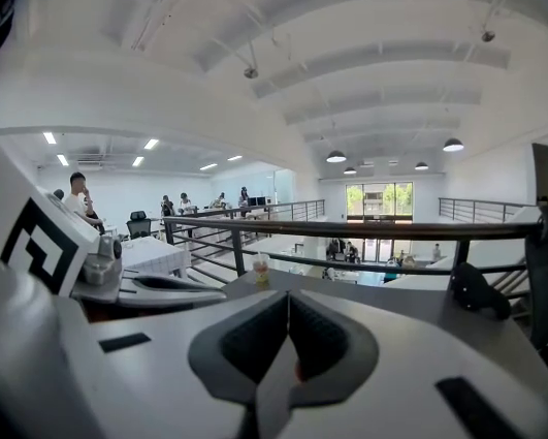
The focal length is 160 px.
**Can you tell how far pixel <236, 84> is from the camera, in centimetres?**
273.9 cm

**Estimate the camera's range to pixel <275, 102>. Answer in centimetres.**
351.7 cm

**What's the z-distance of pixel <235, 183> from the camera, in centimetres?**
639.1 cm

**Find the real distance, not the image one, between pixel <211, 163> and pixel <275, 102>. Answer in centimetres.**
405.4 cm

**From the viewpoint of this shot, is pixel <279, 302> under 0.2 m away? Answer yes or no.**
Yes

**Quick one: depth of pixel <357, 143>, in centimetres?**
517.9 cm

